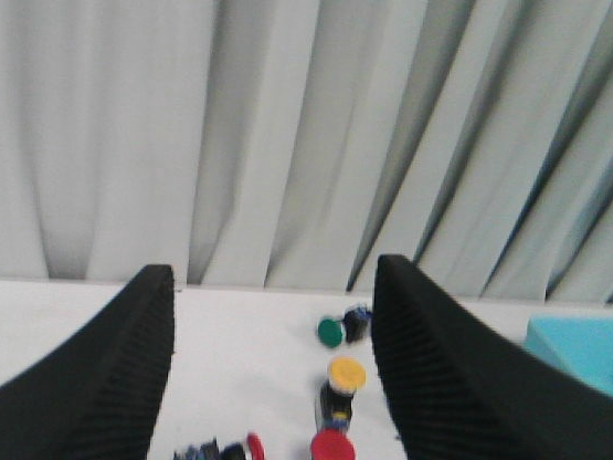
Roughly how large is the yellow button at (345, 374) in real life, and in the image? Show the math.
Real size ≈ 3.7 cm
Edge pixels: (329, 374), (366, 374)
Size in pixels = 366 − 329 = 37 px
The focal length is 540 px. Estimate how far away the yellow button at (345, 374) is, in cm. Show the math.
Depth = focal length × real size ÷ size in pixels = 540 × 3.7 ÷ 37 = 54.0 cm
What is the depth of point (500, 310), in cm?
78.6
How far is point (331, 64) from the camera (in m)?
0.58
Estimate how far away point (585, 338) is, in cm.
62.1
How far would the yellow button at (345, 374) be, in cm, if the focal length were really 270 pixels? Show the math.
Depth = focal length × real size ÷ size in pixels = 270 × 3.7 ÷ 37 = 27.0 cm
